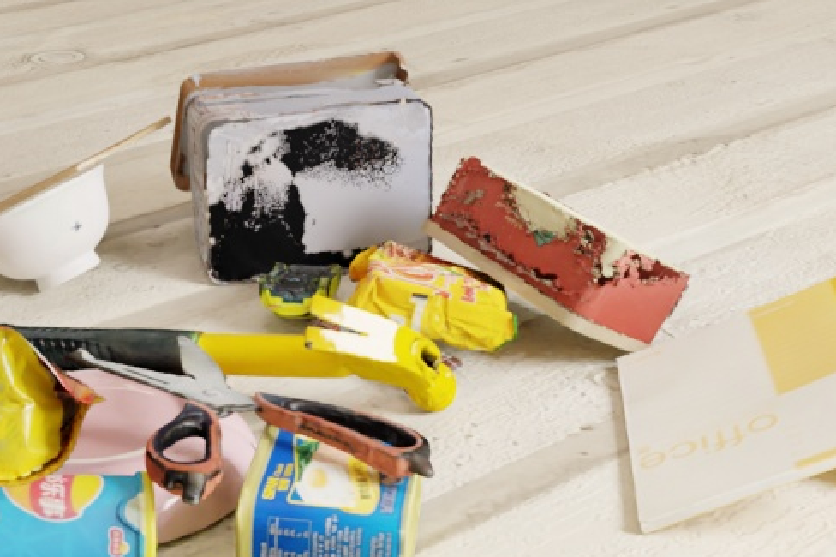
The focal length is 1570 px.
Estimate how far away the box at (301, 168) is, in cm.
120.9
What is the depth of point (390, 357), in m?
0.998
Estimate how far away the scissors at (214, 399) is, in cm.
80.9
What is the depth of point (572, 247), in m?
0.997
